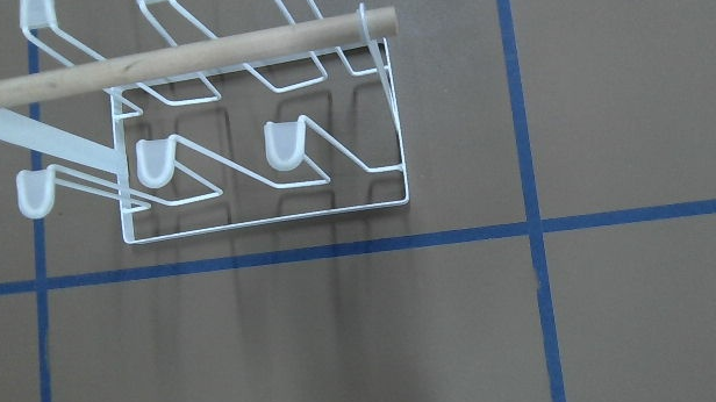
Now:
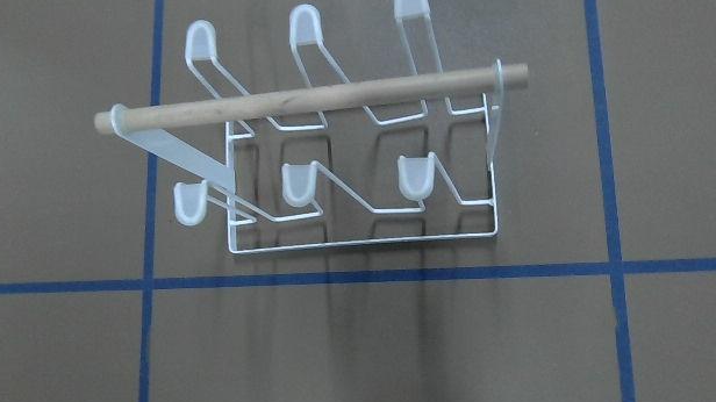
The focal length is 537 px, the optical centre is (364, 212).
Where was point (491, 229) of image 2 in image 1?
[402, 196]
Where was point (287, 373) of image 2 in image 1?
[199, 367]
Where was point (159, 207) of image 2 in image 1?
hidden
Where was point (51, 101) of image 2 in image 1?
out of view
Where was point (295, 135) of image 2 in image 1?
[189, 110]
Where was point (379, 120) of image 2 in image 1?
[276, 87]
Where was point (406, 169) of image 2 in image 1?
[273, 135]
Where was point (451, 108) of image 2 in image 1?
[351, 69]
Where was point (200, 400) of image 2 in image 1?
out of view
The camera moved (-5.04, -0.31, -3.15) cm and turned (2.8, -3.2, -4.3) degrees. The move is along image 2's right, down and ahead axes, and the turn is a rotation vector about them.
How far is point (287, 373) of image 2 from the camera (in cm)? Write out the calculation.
Match in image 1: (199, 367)
Lens distortion: small
Corrected for the turn = (199, 367) rotated by (-2.8, 3.2, 4.3) degrees = (217, 381)
Parallax in x = 217 − 287 = -70 px
Pixels from centre = 217 − 364 = -147 px
Depth = (focal length × move right − pixels from centre × move ahead) / parallax = (537 × (-5.04) − (-147) × (-3.15)) / (-70) = (-2706.48 − 463.05) / (-70) = -3169.53 / (-70) = 45.3 cm
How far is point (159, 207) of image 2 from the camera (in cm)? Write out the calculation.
Match in image 1: hidden, so can't triangulate
Depth ≈ 49.6 cm
